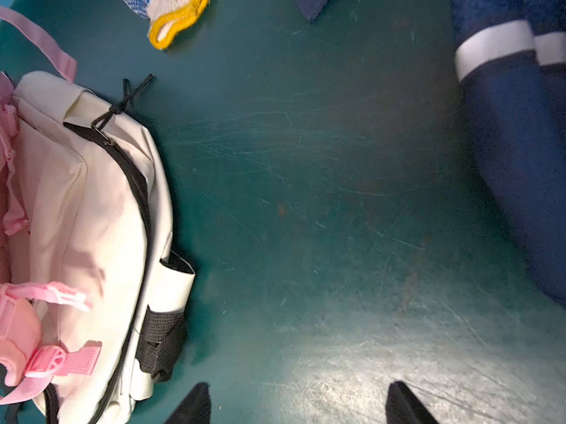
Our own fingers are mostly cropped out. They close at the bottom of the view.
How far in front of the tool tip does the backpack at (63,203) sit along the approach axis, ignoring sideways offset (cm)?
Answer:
The backpack at (63,203) is 18.9 cm ahead.
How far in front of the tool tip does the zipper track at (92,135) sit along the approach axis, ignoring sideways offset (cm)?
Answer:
The zipper track at (92,135) is 20.2 cm ahead.
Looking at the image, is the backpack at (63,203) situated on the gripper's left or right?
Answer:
Left, that's it.
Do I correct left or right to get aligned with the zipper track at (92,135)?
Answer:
Left, as far as I can tell.
